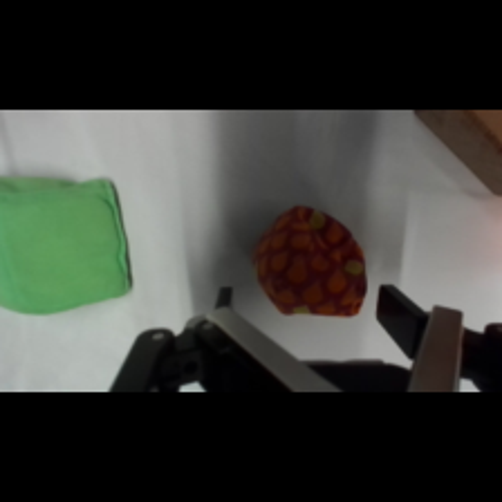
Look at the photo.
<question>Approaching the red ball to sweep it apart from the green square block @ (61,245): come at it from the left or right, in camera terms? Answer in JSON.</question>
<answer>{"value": "left"}</answer>
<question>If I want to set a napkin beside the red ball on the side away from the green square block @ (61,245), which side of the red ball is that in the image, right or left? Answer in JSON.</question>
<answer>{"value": "right"}</answer>
